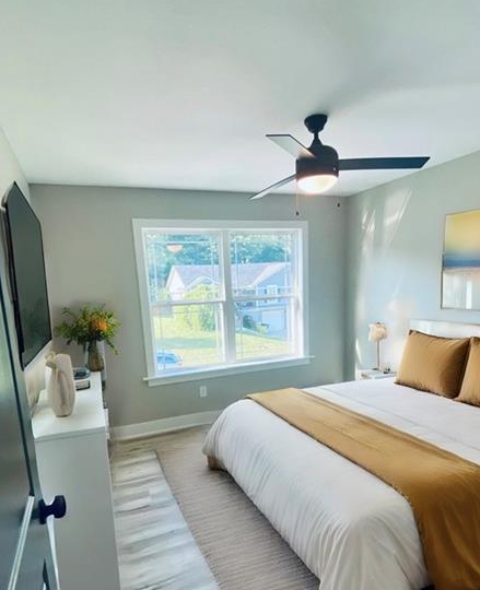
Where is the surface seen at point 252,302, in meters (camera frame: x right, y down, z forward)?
(0.13, 0.11, 4.24)

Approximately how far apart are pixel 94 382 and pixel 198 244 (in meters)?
2.09

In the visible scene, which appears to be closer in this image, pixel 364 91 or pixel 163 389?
pixel 364 91

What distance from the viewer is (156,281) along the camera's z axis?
3818 millimetres

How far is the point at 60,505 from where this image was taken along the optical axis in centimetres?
91

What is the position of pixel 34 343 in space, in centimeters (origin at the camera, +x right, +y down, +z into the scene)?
(-107, 26, 186)

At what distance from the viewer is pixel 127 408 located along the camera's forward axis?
142 inches

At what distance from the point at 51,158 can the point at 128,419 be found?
95.6 inches

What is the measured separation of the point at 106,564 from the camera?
146 centimetres

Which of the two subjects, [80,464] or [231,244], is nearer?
[80,464]

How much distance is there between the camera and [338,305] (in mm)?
4591

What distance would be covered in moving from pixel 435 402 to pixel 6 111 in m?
3.25

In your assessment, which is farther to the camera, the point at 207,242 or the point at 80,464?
the point at 207,242

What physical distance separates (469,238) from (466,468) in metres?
2.08

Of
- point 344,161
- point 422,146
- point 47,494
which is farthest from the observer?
point 422,146

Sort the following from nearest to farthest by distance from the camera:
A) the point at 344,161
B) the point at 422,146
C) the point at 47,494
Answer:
1. the point at 47,494
2. the point at 344,161
3. the point at 422,146

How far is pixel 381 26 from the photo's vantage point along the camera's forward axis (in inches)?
58.7

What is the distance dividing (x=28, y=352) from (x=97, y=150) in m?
1.53

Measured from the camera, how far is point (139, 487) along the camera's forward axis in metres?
2.70

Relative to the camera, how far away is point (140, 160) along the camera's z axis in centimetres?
281

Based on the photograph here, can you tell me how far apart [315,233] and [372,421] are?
8.51 ft

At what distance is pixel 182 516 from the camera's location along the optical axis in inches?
92.4

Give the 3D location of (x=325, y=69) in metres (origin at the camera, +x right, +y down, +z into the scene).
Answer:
(0.37, -0.99, 1.75)
